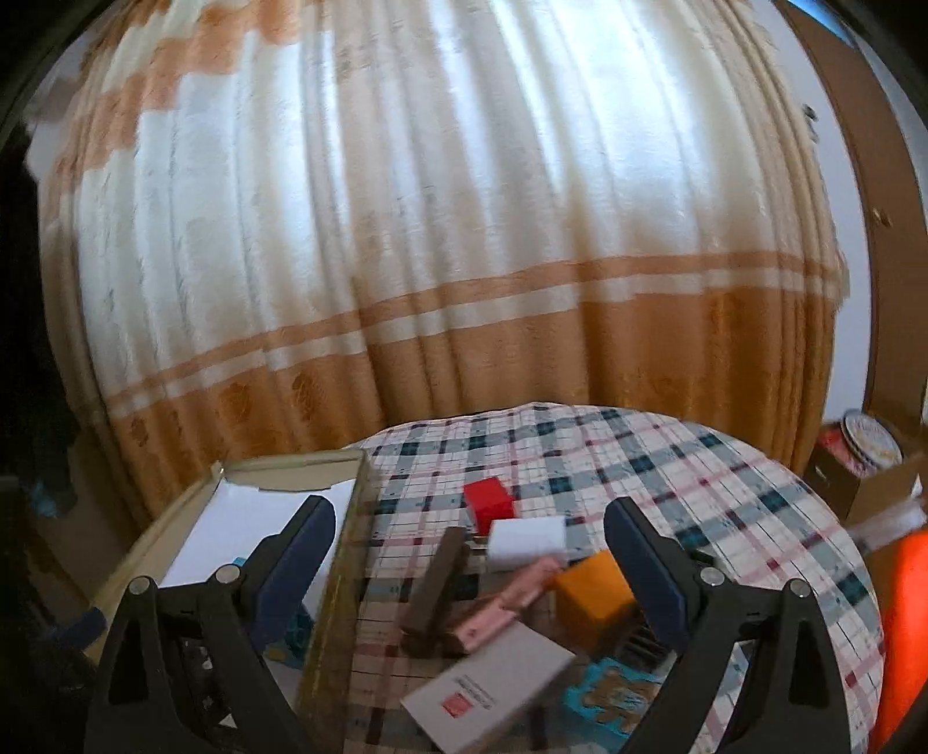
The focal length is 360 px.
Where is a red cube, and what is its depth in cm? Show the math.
Position in the image: (488, 501)
Edge pixels: (471, 512), (510, 497)
Span in the image = sqrt((510 - 471)^2 + (512 - 497)^2) = 42 px
Actual span ≈ 3.2 cm
Depth = focal length * actual span / span in the image = 360 * 3.2 / 42 = 27.4 cm
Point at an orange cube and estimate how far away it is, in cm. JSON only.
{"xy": [594, 600], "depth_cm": 14.6}
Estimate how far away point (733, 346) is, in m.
0.550
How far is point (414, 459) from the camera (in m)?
0.406
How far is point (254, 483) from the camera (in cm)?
34.0
